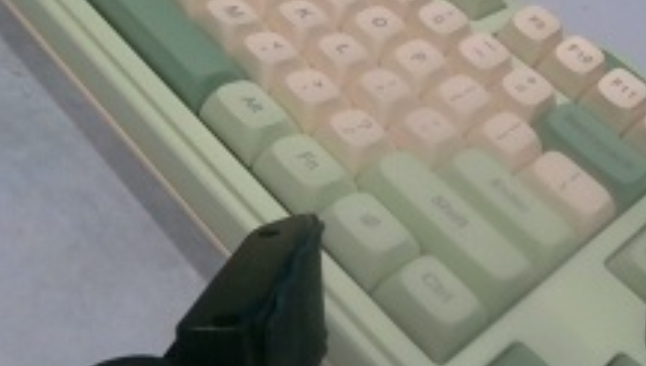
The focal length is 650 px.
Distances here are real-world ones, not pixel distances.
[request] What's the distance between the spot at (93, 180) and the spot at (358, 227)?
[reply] 7.9 centimeters
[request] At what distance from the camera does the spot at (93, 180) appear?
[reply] 19.0 centimeters
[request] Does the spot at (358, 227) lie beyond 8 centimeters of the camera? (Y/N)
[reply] Y
